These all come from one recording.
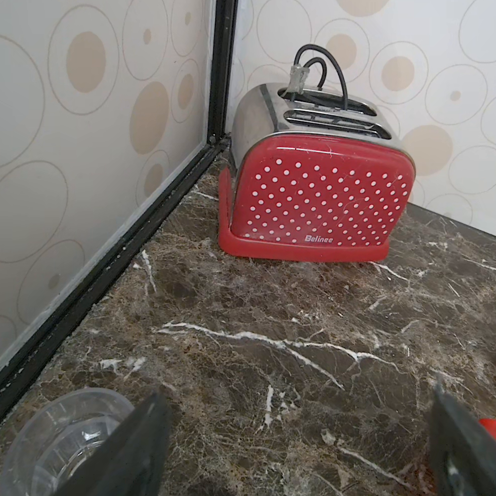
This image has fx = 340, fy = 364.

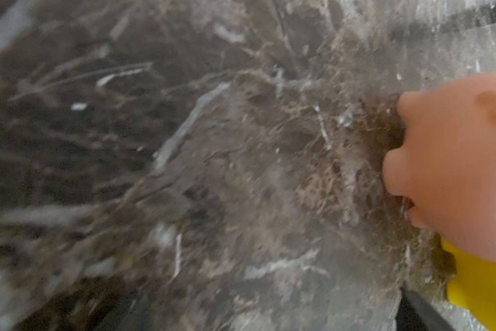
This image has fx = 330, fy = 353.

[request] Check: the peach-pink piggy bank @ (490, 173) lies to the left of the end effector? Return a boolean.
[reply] false
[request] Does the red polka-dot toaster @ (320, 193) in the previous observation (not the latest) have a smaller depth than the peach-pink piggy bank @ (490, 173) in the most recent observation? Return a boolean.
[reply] false
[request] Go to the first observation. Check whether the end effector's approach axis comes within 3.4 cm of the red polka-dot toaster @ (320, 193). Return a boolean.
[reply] false
